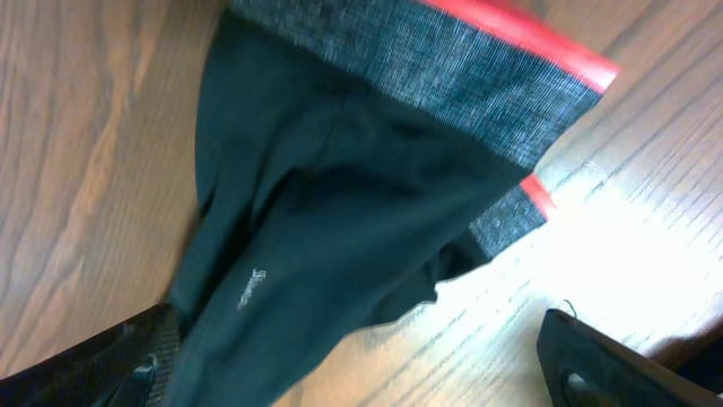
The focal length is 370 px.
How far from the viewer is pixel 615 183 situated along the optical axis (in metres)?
0.205

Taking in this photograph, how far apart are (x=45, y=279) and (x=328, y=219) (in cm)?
26.2

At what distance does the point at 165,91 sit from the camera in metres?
0.223

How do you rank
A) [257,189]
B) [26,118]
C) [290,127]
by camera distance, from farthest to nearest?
[26,118]
[257,189]
[290,127]

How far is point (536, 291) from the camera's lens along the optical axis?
0.235 m

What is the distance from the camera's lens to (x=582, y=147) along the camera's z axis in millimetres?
201

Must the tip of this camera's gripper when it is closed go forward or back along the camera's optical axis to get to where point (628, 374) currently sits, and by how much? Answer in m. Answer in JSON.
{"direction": "back", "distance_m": 0.029}

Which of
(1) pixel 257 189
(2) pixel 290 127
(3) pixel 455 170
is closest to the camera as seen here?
(3) pixel 455 170

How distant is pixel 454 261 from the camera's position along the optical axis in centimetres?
21.9

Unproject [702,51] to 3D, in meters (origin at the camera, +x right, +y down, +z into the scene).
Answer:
(0.168, -0.073, 0.178)

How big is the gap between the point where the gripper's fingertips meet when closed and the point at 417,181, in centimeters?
8.7

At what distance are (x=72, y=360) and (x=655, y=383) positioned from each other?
10.3 centimetres

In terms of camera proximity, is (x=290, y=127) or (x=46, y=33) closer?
(x=290, y=127)

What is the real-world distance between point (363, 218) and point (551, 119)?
9.0cm

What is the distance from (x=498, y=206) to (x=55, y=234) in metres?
0.312

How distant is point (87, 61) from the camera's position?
0.731 ft

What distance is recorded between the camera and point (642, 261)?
0.219 meters

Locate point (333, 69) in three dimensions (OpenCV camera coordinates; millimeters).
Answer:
(-11, -62, 173)

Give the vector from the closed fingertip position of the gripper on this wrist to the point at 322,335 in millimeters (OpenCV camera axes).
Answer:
(-22, 47, 130)

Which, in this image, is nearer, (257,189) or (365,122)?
(365,122)

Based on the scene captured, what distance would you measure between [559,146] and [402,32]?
0.375 feet

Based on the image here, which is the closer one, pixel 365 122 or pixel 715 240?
pixel 365 122

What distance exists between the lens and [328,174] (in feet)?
0.617

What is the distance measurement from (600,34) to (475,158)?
102mm

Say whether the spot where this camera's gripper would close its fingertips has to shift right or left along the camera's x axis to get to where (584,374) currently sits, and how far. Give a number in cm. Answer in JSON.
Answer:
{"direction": "right", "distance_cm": 4.8}

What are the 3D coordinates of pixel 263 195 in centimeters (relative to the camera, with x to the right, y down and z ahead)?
(-5.4, -0.4, 21.0)

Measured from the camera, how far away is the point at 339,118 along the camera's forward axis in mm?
178
